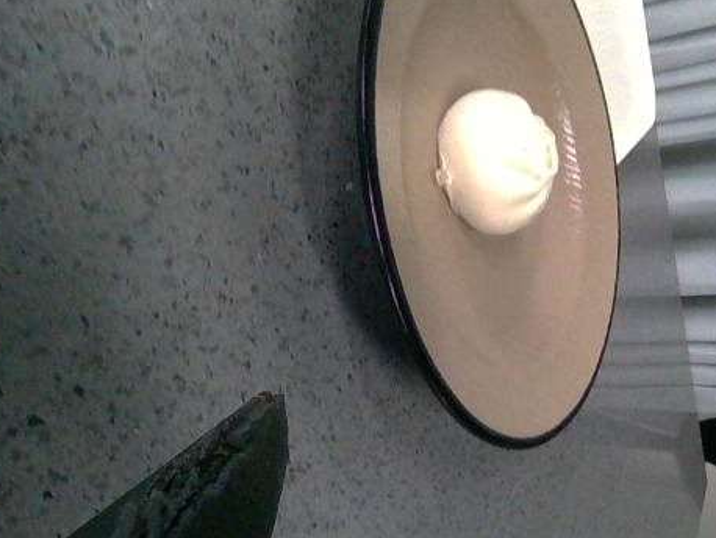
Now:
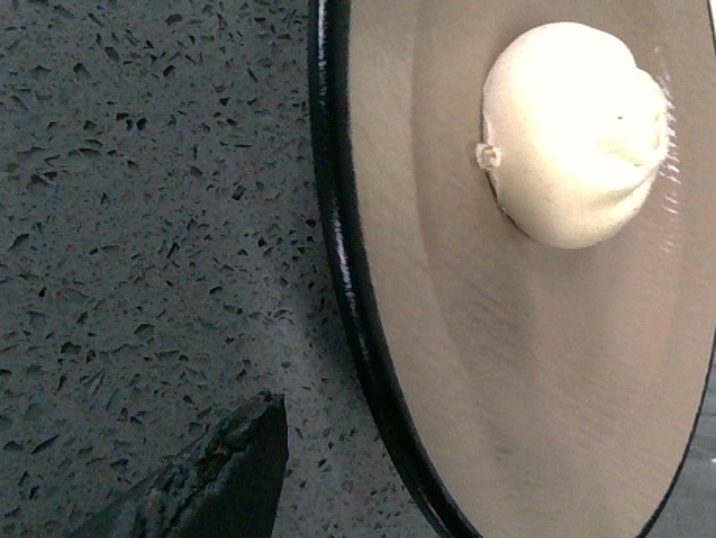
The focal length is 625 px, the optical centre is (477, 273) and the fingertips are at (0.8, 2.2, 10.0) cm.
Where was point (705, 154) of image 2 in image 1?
[600, 165]
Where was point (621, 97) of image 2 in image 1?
[523, 138]
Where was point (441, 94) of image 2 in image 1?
[413, 140]
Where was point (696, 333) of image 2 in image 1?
[599, 295]
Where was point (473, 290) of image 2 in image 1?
[439, 262]
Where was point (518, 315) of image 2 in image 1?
[469, 280]
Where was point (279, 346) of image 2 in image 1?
[322, 300]
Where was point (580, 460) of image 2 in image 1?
[516, 376]
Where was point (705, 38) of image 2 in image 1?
[592, 81]
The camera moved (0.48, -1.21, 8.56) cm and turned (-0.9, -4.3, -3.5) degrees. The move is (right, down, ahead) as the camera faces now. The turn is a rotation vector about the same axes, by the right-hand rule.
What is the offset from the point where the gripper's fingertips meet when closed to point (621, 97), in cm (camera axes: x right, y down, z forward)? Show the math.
In image 1: (523, 138)
Lens distortion: small
Corrected for the turn = (523, 138) rotated by (0.9, 4.3, 3.5) degrees = (579, 131)
Disparity in x = 579 - 621 = -42 px
Pixels from centre = 579 - 477 = 102 px
Depth = (focal length · move right - pixels from centre · move ahead) / disparity = (625 · 0.48 - 102 · 8.56) / (-42) = (300 - 873.12) / (-42) = -573.12 / (-42) = 13.6 cm
Right of the camera = (x - centre x) · depth / focal length = (621 - 477) · 13.6 / 625 = 3.1 cm
Down from the camera = (y - centre y) · depth / focal length = (97 - 273) · 13.6 / 625 = -3.8 cm
From the fingertips = (right, down, depth) - fingertips = (3.1, -3.8, 13.6) - (0.8, 2.2, 10.0) = (2.3, -6.0, 3.6) cm
If I closed now, would that point be between the fingertips? no
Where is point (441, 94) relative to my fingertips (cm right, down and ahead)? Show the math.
In image 1: (413, 140)
Lens distortion: small
Corrected for the turn = (413, 140) rotated by (0.9, 4.3, 3.5) degrees = (468, 128)
Disparity in y = 128 - 94 = 34 px
Pixels from centre = 128 - 273 = -145 px
Depth = (focal length · move down - pixels from centre · move ahead) / disparity = (625 · (-1.21) - (-145) · 8.56) / 34 = (-756.25 - (-1241.2)) / 34 = 484.95 / 34 = 14.3 cm
Right of the camera = (x - centre x) · depth / focal length = (441 - 477) · 14.3 / 625 = -0.8 cm
Down from the camera = (y - centre y) · depth / focal length = (94 - 273) · 14.3 / 625 = -4.1 cm
From the fingertips = (right, down, depth) - fingertips = (-0.8, -4.1, 14.3) - (0.8, 2.2, 10.0) = (-1.6, -6.3, 4.3) cm
If I closed now, would that point be between the fingertips? no
